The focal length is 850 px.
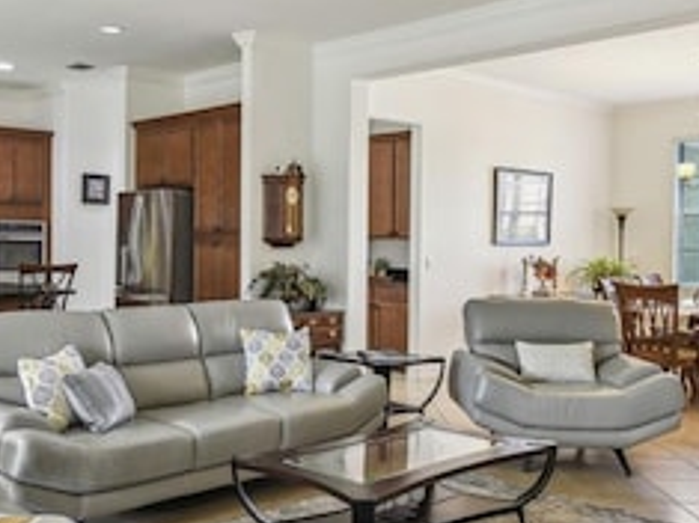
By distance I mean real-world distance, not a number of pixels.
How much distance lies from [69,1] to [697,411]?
535cm

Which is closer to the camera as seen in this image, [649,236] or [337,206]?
[337,206]

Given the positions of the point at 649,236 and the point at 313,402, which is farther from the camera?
the point at 649,236

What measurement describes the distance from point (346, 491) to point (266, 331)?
6.52 feet

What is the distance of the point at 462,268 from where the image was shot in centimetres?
832

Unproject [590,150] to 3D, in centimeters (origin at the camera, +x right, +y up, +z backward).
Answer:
(271, 128, -994)

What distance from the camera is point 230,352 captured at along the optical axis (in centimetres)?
454

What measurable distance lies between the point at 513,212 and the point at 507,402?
176 inches

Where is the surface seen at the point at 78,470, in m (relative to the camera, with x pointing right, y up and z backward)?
(-1.08, -0.83, -3.27)

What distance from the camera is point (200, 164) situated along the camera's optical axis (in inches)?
281

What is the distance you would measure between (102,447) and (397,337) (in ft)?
16.1

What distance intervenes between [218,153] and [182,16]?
4.63 ft

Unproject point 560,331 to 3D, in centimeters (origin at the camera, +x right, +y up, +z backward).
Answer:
(123, -41, -517)

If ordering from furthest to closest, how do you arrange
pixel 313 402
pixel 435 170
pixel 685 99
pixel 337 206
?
1. pixel 685 99
2. pixel 435 170
3. pixel 337 206
4. pixel 313 402

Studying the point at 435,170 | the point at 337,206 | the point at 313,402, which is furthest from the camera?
the point at 435,170

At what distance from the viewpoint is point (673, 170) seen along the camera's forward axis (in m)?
9.77

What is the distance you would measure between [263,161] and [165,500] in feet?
11.0

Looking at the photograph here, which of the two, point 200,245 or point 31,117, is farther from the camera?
point 31,117

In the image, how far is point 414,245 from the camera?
7842mm

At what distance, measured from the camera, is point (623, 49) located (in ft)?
23.7

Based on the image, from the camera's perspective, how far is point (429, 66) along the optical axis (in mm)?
6250

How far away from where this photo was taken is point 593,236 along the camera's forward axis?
1004 centimetres

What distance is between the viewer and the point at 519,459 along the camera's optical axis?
3277mm
